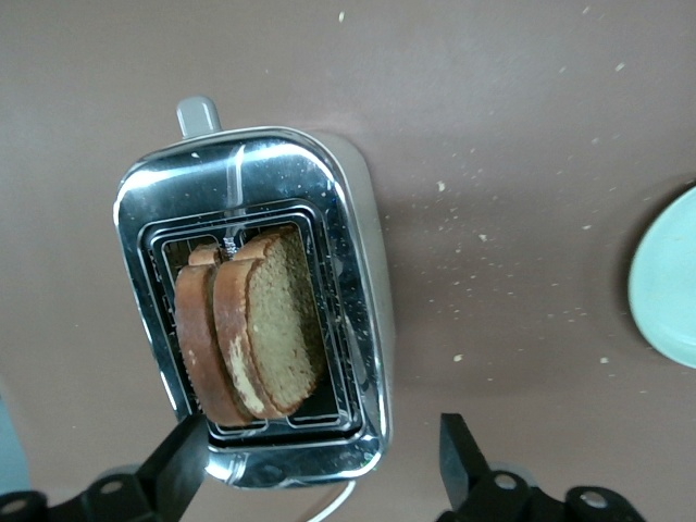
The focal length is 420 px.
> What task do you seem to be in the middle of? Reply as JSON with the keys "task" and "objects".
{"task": "making toast, either putting bread into the toaster or taking it out", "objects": ["bread slices", "toaster"]}
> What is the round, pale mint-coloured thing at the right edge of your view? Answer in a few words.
A plate, partly in view
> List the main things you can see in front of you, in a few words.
Toaster, bread slices, pale green plate, crumbs, white cord
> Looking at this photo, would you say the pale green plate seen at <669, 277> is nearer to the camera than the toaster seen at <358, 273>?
no
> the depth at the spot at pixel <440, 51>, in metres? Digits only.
0.377
